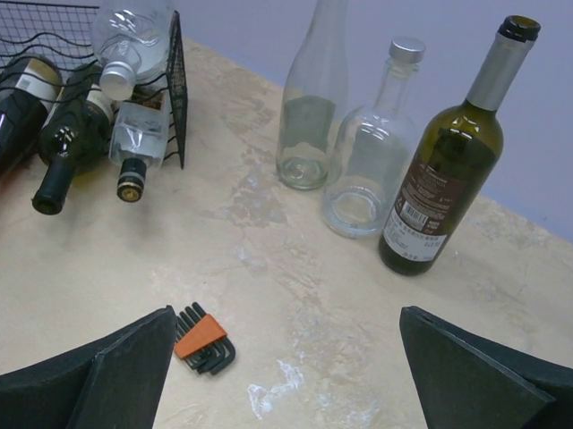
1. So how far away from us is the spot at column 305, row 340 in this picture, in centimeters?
Around 40.7 centimeters
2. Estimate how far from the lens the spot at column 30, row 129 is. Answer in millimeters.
Around 531 millimeters
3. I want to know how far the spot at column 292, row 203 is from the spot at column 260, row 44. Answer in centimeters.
Around 39.0 centimeters
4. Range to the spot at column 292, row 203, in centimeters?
Around 54.7 centimeters
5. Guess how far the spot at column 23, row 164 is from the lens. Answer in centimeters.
Around 54.6 centimeters
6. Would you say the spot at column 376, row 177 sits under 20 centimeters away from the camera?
No
